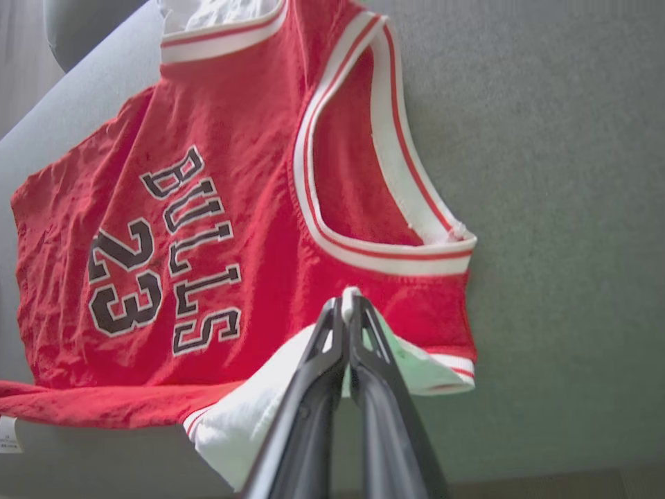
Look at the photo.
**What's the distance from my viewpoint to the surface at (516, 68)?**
186 mm.

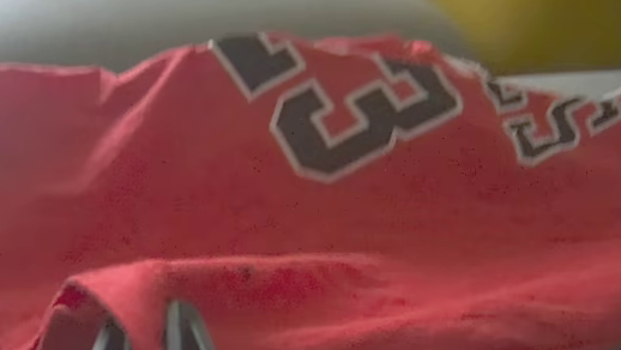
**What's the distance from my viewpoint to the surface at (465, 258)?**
226 mm.

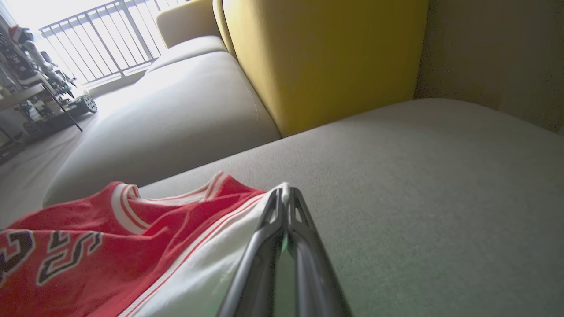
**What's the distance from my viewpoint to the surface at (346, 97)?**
431 mm.

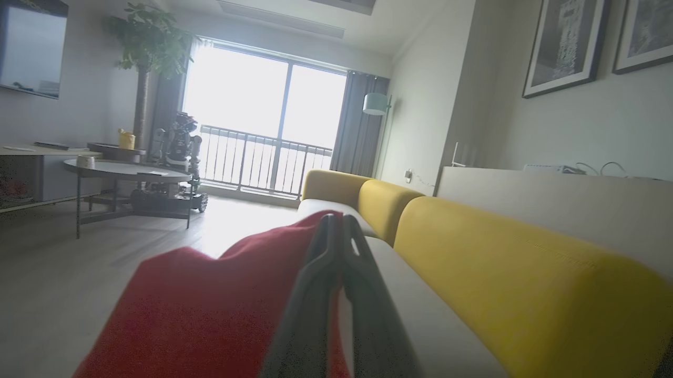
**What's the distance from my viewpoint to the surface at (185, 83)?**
3182 mm.

